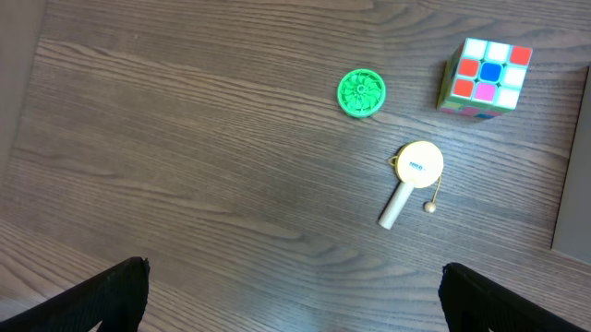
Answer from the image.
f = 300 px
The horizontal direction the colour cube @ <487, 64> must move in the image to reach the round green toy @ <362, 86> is left.
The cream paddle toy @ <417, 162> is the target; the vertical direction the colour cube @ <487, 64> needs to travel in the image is down.
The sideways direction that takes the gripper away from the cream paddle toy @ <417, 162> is left.
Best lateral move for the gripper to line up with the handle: right.
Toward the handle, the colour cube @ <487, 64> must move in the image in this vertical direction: down.
